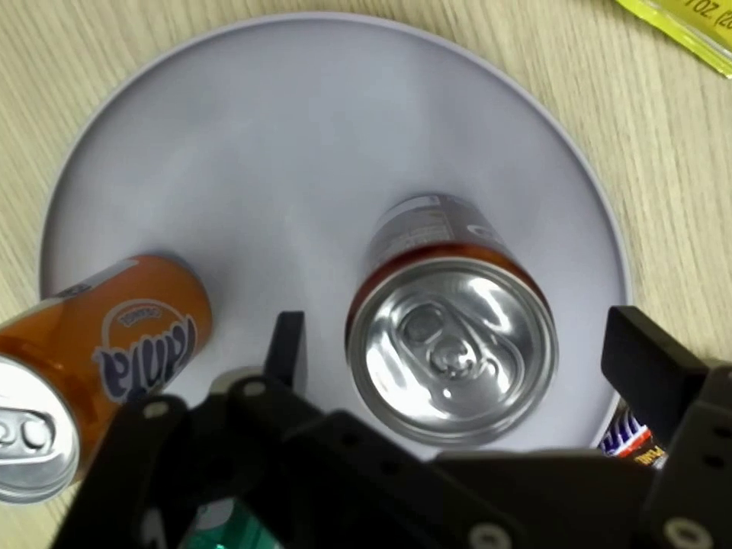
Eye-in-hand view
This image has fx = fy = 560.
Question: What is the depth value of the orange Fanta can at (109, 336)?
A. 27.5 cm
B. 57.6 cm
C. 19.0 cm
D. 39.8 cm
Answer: C

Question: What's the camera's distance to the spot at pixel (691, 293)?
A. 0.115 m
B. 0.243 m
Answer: B

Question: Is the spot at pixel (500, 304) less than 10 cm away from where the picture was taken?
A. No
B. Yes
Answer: A

